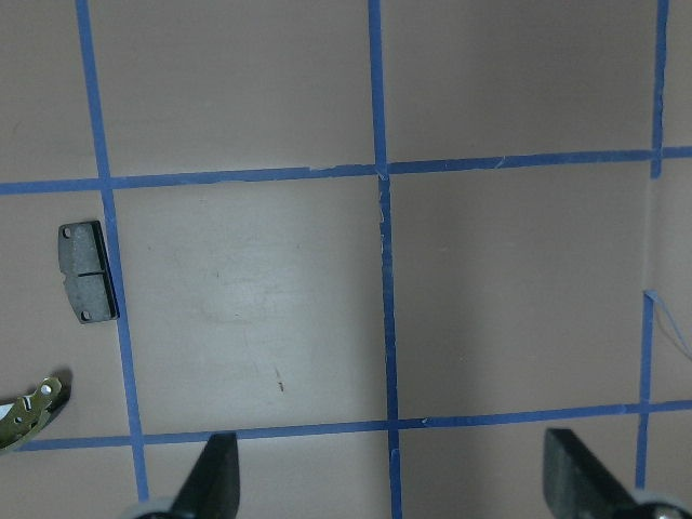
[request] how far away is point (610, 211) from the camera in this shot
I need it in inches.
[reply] about 17.6 in
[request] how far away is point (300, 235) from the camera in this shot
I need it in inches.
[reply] about 17.5 in
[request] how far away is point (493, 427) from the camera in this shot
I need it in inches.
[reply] about 18.8 in
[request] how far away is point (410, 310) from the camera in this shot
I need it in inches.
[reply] about 18.0 in
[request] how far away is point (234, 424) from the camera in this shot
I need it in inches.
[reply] about 18.5 in
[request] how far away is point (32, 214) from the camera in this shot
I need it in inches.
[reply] about 17.2 in
